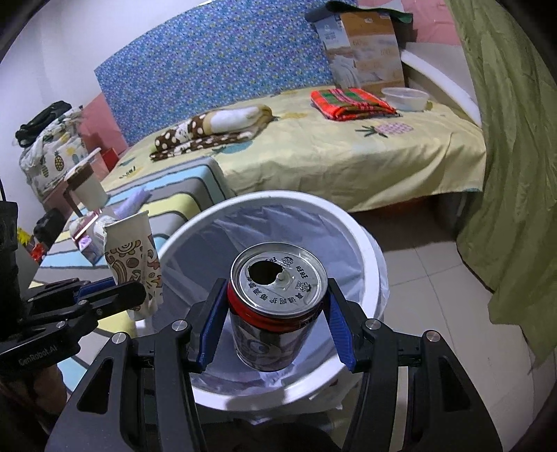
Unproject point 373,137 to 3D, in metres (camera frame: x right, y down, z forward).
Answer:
(0.282, -0.262, 0.507)

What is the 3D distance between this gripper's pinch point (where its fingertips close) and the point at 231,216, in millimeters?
172

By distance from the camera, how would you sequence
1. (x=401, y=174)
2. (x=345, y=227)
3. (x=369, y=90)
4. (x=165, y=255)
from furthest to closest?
(x=369, y=90), (x=401, y=174), (x=165, y=255), (x=345, y=227)

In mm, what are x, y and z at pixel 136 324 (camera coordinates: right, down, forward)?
(-134, 93, 167)

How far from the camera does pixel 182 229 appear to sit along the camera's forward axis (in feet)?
0.853

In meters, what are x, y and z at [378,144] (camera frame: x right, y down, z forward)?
(0.279, -0.228, 0.479)

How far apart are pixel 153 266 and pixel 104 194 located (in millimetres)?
522

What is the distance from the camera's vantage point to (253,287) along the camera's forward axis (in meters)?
0.095

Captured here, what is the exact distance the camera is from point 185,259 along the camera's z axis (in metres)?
0.263

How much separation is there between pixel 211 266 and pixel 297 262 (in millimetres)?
214

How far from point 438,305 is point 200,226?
0.755 meters

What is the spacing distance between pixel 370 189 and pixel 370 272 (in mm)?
448

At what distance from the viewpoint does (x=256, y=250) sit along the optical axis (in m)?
0.112

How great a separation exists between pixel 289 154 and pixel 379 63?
2.686ft

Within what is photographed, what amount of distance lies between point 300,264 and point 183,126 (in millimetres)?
840

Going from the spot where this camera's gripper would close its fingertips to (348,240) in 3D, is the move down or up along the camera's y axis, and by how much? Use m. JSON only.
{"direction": "up", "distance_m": 0.028}

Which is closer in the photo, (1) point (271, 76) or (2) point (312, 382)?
(2) point (312, 382)

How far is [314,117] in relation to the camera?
2.335 feet

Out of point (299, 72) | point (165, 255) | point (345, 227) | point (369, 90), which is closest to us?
point (345, 227)

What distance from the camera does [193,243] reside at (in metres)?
0.270

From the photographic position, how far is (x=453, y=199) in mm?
596

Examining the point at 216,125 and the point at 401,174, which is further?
the point at 216,125

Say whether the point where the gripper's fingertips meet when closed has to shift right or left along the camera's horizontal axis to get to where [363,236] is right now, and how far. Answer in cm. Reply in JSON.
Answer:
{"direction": "right", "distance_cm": 8.3}

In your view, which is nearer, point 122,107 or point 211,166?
point 211,166

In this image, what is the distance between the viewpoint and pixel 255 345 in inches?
4.13

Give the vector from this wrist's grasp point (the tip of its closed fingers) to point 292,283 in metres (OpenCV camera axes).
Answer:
(0.009, -0.012, -0.030)

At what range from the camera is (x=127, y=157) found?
1.134m
